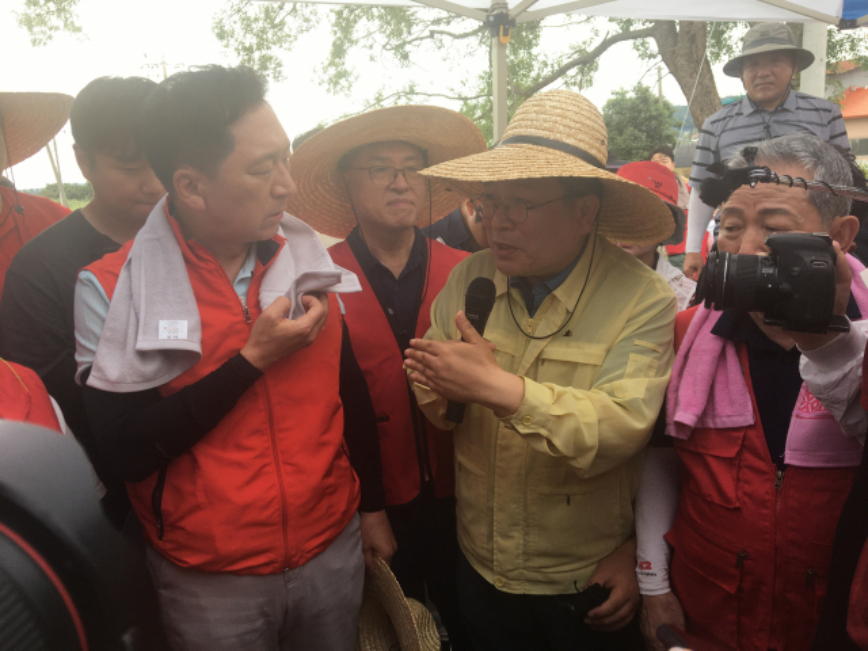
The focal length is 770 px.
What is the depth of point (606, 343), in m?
1.260
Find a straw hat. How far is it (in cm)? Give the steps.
Position in the image: (563, 153)
Endpoints: (430, 167), (672, 219)
Apparent span = √((672 − 430)² + (219 − 167)²) = 248 px
Physical span ≈ 43.1 cm
Depth = focal length × physical span / apparent span = 770 × 43.1 / 248 = 133.8 cm
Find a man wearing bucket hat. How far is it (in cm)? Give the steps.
Position in the image: (757, 115)
Endpoints: (684, 270), (798, 48)
Apparent span = √((798 − 684)² + (270 − 48)²) = 250 px
Physical span ≈ 80.2 cm
Depth = focal length × physical span / apparent span = 770 × 80.2 / 250 = 247.0 cm
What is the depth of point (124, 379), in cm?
114.7
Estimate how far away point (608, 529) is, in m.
1.326
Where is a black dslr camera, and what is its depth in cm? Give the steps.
Position in the image: (779, 282)
Endpoints: (700, 277), (834, 288)
Apparent span = √((834 − 700)² + (288 − 277)²) = 134 px
Physical span ≈ 17.8 cm
Depth = focal length × physical span / apparent span = 770 × 17.8 / 134 = 102.3 cm
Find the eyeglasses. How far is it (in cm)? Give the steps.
Position in the image: (509, 208)
Endpoints: (476, 209), (579, 193)
Apparent span = √((579 − 476)² + (209 − 193)²) = 104 px
Physical span ≈ 18.0 cm
Depth = focal length × physical span / apparent span = 770 × 18.0 / 104 = 133.3 cm
